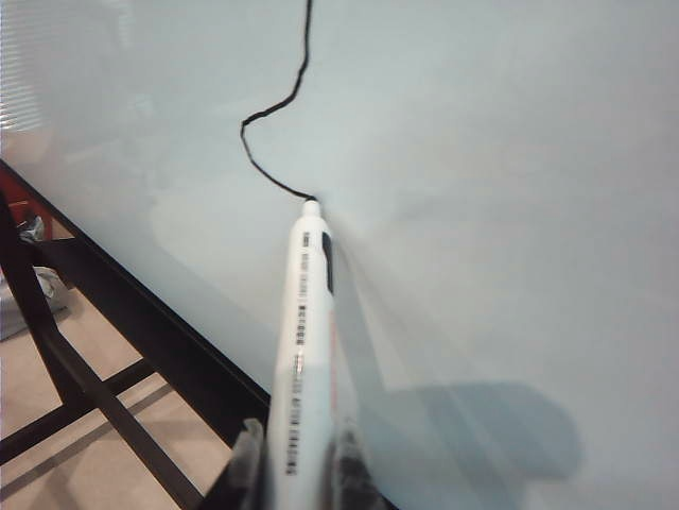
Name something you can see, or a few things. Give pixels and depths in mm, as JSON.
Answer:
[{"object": "pen", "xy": [302, 352], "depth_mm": 119}]

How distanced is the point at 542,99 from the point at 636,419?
3.41 inches

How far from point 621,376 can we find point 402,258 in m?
0.07

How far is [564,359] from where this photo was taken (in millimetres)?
136

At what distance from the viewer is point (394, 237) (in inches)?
6.56

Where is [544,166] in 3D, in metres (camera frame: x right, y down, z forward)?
(0.049, -0.022, 0.120)

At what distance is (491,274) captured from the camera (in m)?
0.14

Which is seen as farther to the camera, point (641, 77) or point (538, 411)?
point (538, 411)

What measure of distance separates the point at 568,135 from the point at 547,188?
0.56 inches

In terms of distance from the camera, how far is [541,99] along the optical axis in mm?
114

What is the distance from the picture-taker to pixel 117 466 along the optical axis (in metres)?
1.00

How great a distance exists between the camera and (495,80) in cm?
11.9

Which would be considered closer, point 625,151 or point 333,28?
point 625,151

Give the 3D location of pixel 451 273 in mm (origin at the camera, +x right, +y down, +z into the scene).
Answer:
(34, 6, 154)

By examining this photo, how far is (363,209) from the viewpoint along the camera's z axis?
0.17 metres

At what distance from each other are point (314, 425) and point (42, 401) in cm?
130.9

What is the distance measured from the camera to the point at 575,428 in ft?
0.46
